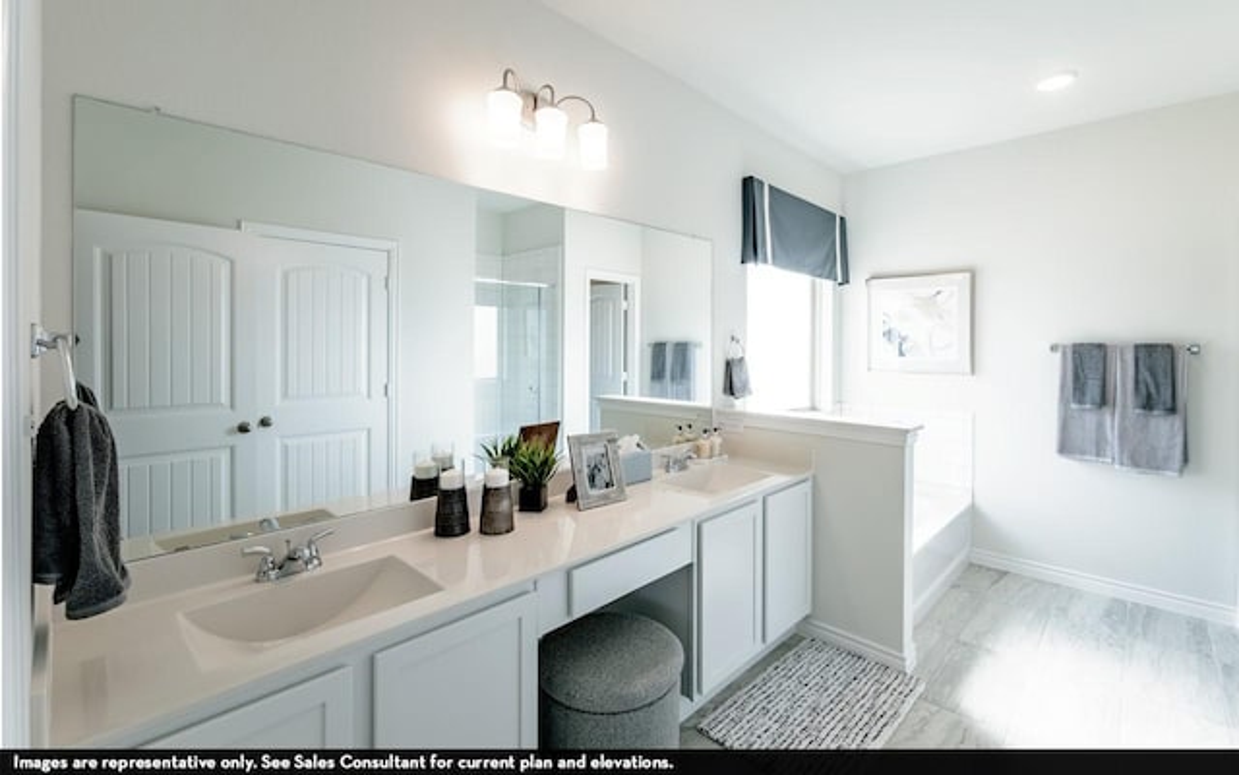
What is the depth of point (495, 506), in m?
1.687
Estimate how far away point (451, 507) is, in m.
1.664
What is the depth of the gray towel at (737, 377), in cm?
295.5
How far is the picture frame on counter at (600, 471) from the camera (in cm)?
204.3
